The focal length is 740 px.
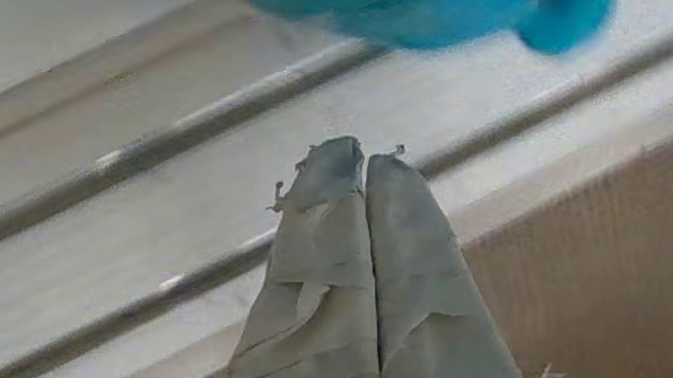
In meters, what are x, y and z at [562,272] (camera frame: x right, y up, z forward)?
(0.093, -0.035, 0.311)

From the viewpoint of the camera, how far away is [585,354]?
32.2 cm

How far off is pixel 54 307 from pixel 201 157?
5.6 centimetres

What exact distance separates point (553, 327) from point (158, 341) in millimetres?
179

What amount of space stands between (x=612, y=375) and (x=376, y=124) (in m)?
0.19

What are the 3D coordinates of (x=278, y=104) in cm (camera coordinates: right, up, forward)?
(-1.6, 2.3, 19.9)

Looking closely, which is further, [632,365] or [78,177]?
[632,365]

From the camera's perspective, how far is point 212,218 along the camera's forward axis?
20.0 cm

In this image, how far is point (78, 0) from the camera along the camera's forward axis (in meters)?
0.17

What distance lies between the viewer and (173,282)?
0.660 ft

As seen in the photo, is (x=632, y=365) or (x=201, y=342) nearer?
(x=201, y=342)

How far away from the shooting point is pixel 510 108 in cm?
22.3

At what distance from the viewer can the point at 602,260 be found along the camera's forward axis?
1.037 ft

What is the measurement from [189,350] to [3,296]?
0.05 meters

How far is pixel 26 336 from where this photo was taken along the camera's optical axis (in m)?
0.19

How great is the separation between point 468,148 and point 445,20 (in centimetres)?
8.5

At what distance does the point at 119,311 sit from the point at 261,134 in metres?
0.06

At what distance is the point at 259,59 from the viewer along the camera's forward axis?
0.19 metres

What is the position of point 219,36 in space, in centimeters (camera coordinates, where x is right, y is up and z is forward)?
(-3.0, 3.9, 18.9)

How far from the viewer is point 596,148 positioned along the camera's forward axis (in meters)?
0.24
